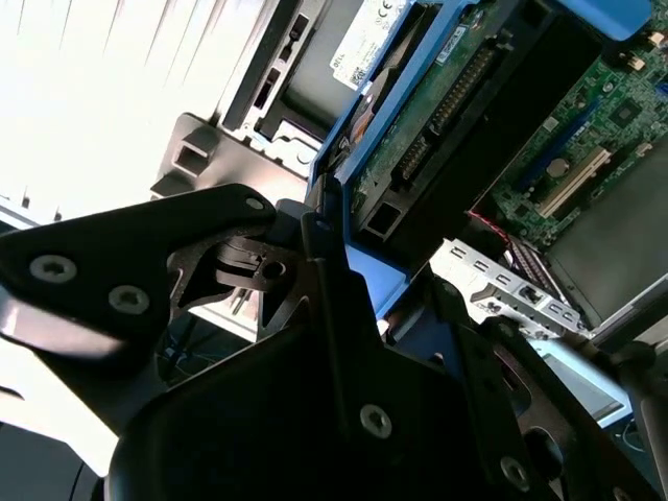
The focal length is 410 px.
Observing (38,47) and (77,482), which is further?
(77,482)

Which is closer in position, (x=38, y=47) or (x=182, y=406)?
(x=182, y=406)

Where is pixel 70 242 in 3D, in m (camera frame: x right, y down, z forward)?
(-0.047, -0.001, 0.073)

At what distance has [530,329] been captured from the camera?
0.39 m

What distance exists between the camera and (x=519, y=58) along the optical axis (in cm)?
10.1

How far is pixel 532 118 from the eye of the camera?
0.353 feet

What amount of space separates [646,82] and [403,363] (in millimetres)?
440

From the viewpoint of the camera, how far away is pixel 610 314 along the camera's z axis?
35.9 centimetres

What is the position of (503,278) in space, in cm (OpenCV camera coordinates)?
(12.9, 2.3, 31.2)

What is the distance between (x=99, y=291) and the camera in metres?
0.07

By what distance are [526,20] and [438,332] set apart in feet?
0.26

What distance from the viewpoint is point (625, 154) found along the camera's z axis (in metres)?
0.41

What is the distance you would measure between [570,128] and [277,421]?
0.44 metres

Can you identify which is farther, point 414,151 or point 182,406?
point 414,151

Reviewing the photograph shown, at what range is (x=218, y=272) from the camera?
0.10m

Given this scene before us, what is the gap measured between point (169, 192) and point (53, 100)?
0.512 feet

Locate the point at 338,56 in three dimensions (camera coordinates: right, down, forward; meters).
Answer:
(0.004, -0.118, 0.253)

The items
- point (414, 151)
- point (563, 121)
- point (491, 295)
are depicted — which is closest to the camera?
point (414, 151)

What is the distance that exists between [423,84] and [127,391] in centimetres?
11.6

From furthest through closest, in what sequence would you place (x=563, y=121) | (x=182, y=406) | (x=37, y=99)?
1. (x=37, y=99)
2. (x=563, y=121)
3. (x=182, y=406)

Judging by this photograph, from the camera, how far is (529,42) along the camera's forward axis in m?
0.10

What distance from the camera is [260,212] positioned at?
107 millimetres

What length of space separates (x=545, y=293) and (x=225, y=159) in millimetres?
339
